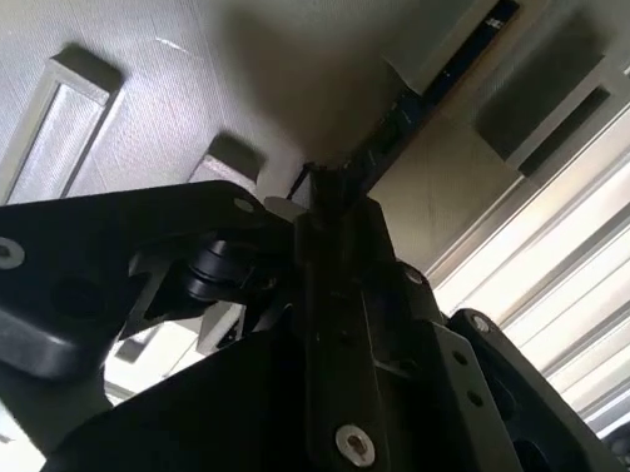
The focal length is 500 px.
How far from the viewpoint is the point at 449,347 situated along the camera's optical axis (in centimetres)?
8.8

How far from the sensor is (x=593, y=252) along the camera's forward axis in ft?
0.61

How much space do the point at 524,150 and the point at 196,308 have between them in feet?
0.32

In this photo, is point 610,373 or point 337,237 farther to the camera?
point 610,373

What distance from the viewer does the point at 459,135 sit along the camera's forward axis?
152 mm

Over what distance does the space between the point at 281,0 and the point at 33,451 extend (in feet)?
0.38

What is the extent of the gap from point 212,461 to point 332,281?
4.4 cm

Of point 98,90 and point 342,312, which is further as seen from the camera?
point 98,90

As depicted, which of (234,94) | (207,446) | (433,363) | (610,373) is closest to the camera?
(207,446)

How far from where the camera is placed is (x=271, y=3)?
0.427ft

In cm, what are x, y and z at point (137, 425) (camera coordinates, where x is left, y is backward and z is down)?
(2.2, -6.2, 2.4)

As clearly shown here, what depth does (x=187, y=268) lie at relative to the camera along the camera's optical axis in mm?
105

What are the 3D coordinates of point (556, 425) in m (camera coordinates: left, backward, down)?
(-0.043, -0.087, 0.033)

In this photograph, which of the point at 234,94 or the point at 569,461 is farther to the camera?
the point at 234,94

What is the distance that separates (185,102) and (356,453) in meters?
0.11

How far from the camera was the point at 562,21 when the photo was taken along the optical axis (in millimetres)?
135

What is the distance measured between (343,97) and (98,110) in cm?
6.9

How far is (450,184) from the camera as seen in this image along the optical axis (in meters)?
0.16

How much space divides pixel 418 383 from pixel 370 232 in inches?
1.95

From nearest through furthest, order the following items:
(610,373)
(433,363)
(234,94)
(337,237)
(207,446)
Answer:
(207,446) < (433,363) < (337,237) < (234,94) < (610,373)

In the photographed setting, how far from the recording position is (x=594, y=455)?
0.08 meters

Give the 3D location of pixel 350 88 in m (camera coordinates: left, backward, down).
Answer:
(-0.010, -0.144, -0.043)

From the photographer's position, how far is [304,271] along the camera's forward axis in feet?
0.33
